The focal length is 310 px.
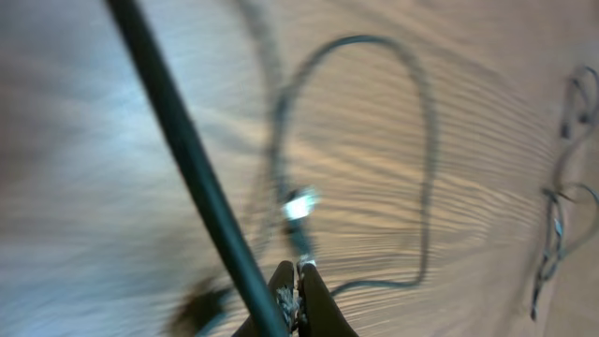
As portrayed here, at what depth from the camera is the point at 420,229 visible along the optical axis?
0.868 ft

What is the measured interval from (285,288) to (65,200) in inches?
3.38

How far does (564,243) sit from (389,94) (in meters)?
0.781

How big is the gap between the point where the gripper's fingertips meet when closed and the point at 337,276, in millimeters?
117

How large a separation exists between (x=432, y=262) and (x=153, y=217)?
0.259 metres

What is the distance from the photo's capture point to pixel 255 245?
158 millimetres

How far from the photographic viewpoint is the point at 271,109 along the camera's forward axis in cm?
15.1

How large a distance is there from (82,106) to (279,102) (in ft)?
0.270

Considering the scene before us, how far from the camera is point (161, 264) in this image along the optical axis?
12.9 cm

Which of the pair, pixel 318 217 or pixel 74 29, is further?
pixel 318 217

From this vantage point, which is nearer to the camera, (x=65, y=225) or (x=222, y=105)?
(x=65, y=225)

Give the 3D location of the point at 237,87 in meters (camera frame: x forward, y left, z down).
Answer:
(0.138, 0.029, -0.037)

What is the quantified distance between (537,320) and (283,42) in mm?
810

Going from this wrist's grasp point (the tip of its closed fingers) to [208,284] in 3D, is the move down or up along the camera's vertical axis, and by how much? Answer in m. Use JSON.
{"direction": "down", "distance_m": 0.021}

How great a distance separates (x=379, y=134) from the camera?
20.8cm

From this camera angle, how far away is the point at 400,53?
210 millimetres

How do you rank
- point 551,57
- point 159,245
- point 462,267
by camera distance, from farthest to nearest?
point 551,57 → point 462,267 → point 159,245

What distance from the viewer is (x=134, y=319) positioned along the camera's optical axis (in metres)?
0.125

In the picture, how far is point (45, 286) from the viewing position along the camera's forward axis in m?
0.104

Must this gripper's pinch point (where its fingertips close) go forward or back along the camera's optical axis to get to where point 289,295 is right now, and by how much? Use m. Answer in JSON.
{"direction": "back", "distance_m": 0.024}

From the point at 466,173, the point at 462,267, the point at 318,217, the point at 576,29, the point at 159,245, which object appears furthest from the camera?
the point at 576,29

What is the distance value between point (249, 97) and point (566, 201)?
2.599 ft

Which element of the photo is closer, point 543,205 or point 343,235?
point 343,235

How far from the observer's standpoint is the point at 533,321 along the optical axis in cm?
61.6

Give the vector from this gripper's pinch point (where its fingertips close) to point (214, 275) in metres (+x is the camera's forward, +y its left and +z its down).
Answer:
(0.050, 0.040, 0.017)

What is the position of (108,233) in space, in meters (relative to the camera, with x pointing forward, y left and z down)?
(0.114, 0.073, 0.024)

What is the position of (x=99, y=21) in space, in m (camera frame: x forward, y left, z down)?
(0.103, 0.069, -0.050)
